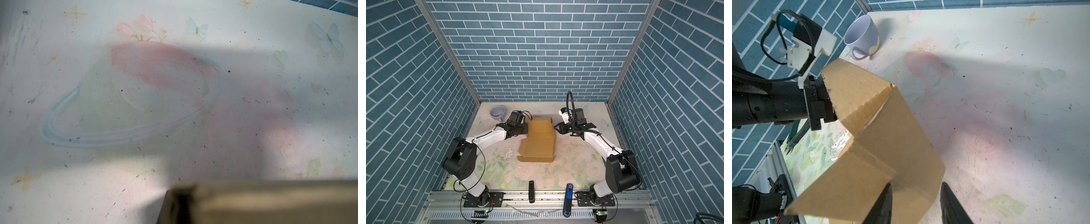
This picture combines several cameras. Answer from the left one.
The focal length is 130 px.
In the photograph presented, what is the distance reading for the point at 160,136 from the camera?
187 mm

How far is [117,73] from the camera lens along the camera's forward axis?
190 millimetres

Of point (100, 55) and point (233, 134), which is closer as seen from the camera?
point (100, 55)

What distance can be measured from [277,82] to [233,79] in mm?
107

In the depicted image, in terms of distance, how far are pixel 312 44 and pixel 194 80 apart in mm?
335

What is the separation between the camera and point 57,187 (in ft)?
0.495

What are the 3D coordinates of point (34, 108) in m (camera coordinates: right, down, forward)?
(-0.178, -0.017, 0.160)

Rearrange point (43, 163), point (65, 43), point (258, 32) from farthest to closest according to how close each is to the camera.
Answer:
1. point (258, 32)
2. point (65, 43)
3. point (43, 163)

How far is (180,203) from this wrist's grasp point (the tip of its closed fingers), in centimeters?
8.1

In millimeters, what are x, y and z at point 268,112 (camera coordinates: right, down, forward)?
(182, -18, 242)

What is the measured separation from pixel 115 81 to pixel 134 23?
103mm

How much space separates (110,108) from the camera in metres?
0.179

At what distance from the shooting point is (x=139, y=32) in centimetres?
21.0

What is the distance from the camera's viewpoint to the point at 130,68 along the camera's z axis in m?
0.196

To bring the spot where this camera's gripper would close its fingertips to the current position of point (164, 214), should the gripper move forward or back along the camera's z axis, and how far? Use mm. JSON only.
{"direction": "back", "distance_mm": 21}

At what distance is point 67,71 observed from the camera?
175 mm

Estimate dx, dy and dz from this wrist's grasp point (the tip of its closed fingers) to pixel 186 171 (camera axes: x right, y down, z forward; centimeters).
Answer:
(1.9, 1.8, 9.3)

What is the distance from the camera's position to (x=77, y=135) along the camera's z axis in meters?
0.165

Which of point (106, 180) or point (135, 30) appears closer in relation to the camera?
point (106, 180)

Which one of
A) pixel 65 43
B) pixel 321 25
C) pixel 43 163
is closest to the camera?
pixel 43 163

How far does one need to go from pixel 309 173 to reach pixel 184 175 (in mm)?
247

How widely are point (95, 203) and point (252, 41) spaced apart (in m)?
0.382

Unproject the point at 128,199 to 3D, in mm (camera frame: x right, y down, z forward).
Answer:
(-60, 94, 164)

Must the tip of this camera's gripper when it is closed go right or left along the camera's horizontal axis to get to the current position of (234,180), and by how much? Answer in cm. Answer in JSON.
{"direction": "right", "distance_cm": 9.8}

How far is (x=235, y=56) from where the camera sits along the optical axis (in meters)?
0.248

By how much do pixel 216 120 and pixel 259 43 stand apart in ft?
0.656

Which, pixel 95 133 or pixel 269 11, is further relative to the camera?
pixel 269 11
